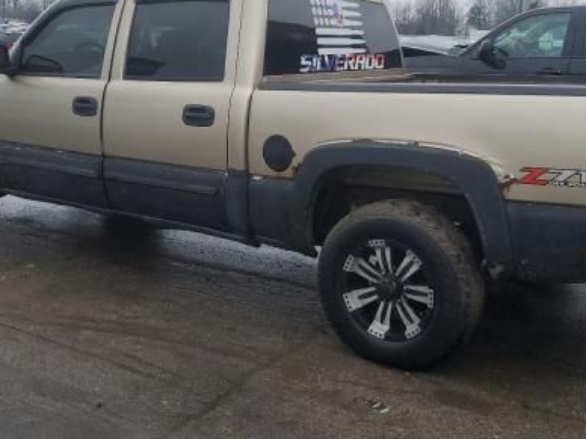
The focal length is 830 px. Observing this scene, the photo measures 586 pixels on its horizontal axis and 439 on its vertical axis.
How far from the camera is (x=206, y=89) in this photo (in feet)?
14.9

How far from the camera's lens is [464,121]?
3.66 metres

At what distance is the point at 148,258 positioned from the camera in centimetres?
597

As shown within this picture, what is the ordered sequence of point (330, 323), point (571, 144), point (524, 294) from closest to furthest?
point (571, 144), point (330, 323), point (524, 294)

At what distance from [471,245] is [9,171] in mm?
3310

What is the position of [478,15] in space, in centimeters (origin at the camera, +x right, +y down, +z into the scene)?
(1350, -1487, 5973)

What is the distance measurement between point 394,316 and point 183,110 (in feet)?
5.44

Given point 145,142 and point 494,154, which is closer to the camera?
point 494,154

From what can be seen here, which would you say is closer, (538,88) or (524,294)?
(538,88)

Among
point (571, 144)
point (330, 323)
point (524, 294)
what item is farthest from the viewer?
point (524, 294)

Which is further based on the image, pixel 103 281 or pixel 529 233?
pixel 103 281

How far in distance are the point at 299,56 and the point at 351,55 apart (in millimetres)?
643

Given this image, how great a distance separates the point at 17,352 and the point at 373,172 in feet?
6.62

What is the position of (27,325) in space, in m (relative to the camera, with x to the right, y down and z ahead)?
(-1.46, 0.58, 4.61)

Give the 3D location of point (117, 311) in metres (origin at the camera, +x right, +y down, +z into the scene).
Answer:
(-1.02, 0.53, 4.85)

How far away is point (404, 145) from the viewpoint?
382 centimetres

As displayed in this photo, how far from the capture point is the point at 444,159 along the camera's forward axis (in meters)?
3.70

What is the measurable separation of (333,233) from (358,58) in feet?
5.47

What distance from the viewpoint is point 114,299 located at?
507 cm

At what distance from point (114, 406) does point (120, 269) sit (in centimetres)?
213

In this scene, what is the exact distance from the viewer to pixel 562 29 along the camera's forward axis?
833 cm

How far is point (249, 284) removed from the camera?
5394 mm

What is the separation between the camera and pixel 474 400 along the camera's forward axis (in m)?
3.77
